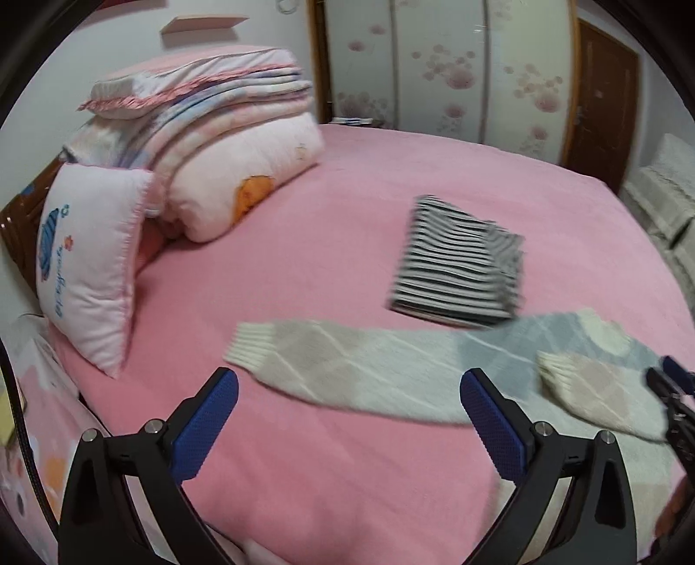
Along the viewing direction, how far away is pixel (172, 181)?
43.3 centimeters.
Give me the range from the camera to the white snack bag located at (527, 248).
I don't see any white snack bag in this image.
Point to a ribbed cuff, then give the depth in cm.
(250, 343), 37.5 centimeters
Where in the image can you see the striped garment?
(461, 274)
